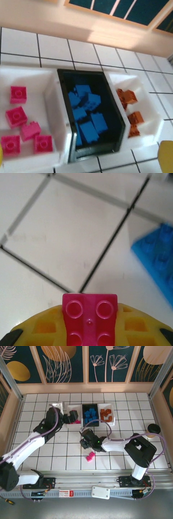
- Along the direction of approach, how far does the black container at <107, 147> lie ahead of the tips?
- 6.9 inches
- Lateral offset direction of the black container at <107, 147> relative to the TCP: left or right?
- Right
